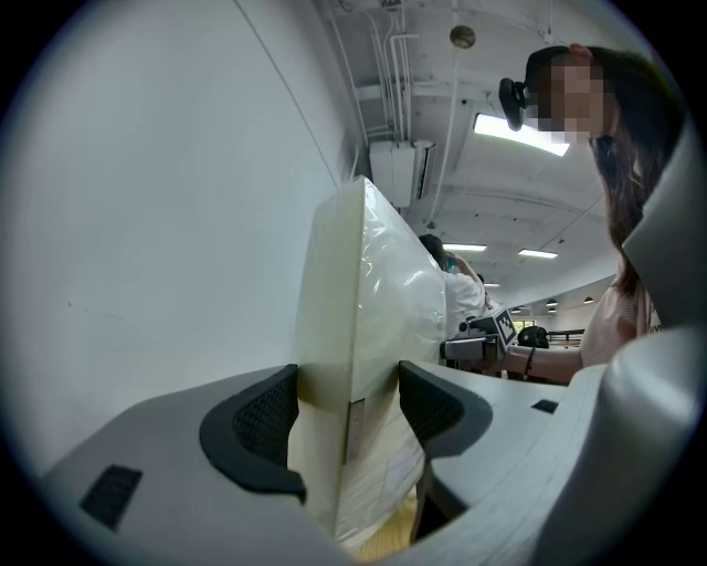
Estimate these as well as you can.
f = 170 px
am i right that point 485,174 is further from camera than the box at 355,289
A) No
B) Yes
B
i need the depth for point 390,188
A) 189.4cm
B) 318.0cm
A
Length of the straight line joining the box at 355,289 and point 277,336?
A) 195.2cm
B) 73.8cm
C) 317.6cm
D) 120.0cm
B
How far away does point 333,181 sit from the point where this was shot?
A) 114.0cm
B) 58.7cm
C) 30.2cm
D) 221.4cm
A
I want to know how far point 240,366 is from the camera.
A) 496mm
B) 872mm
A
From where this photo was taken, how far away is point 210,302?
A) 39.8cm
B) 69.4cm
A
